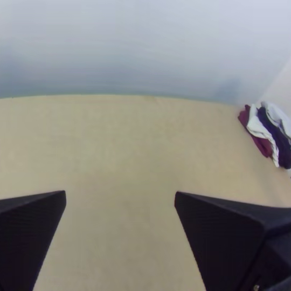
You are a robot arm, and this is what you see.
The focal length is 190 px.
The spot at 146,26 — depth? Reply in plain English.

Depth: 487 millimetres.

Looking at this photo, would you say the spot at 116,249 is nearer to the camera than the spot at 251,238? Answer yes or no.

No.

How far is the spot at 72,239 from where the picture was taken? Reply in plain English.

264 millimetres from the camera.

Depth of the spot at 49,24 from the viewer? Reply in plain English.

374 millimetres.

